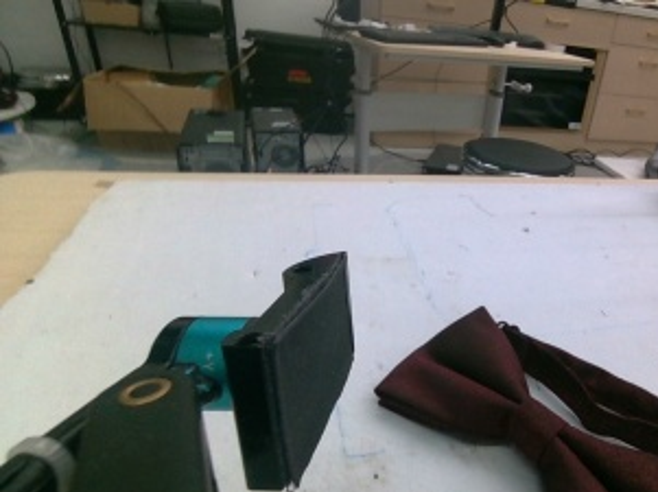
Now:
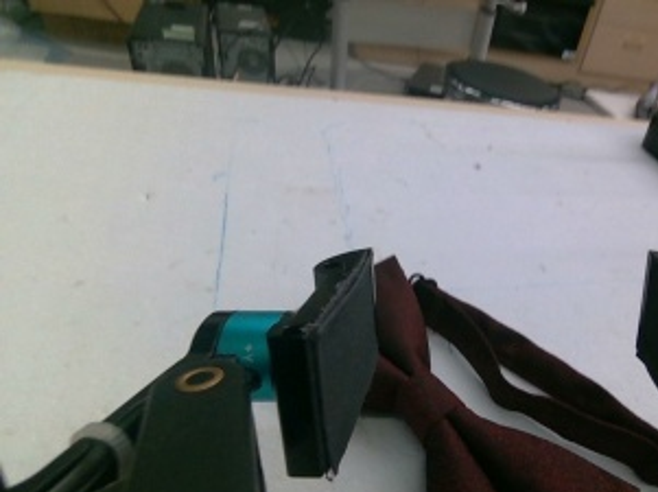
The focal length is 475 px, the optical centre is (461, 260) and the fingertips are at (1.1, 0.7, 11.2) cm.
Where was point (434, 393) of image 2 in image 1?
[543, 415]
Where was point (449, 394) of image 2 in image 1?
[555, 417]
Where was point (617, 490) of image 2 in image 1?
out of view
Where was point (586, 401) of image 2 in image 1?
out of view
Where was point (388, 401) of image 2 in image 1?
[502, 427]
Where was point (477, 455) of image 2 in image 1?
[590, 466]
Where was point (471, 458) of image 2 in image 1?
[585, 468]
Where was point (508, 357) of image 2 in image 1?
[591, 389]
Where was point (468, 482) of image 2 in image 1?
[588, 487]
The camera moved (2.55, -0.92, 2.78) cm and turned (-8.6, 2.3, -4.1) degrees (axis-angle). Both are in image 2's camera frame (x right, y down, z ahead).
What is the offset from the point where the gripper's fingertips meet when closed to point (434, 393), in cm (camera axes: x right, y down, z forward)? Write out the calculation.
Same point in image 1: (543, 415)
Lens distortion: small
With the camera's turn undone = (543, 415) rotated by (8.6, -2.3, 4.1) degrees = (513, 343)
Parallax in x = 513 - 434 = 79 px
Pixels from centre = 513 - 461 = 52 px
Depth = (focal length * move right - pixels from centre * move ahead) / parallax = (475 * 2.55 - 52 * 2.78) / 79 = (1211.25 - 144.56) / 79 = 1066.69 / 79 = 13.5 cm
Right of the camera = (x - centre x) * depth / focal length = (434 - 461) * 13.5 / 475 = -0.8 cm
Down from the camera = (y - centre y) * depth / focal length = (393 - 260) * 13.5 / 475 = 3.8 cm
From the fingertips = (right, down, depth) - fingertips = (-0.8, 3.8, 13.5) - (1.1, 0.7, 11.2) = (-1.9, 3.1, 2.3) cm
Would the fingertips close on that exact spot? no
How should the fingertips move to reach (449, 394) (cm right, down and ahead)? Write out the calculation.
Same point in image 1: (555, 417)
Lens distortion: small
With the camera's turn undone = (555, 417) rotated by (8.6, -2.3, 4.1) degrees = (524, 346)
Parallax in x = 524 - 449 = 75 px
Pixels from centre = 524 - 461 = 63 px
Depth = (focal length * move right - pixels from centre * move ahead) / parallax = (475 * 2.55 - 63 * 2.78) / 75 = (1211.25 - 175.14) / 75 = 1036.11 / 75 = 13.8 cm
Right of the camera = (x - centre x) * depth / focal length = (449 - 461) * 13.8 / 475 = -0.3 cm
Down from the camera = (y - centre y) * depth / focal length = (394 - 260) * 13.8 / 475 = 3.9 cm
From the fingertips = (right, down, depth) - fingertips = (-0.3, 3.9, 13.8) - (1.1, 0.7, 11.2) = (-1.4, 3.2, 2.6) cm
Would the fingertips close on that exact spot? no
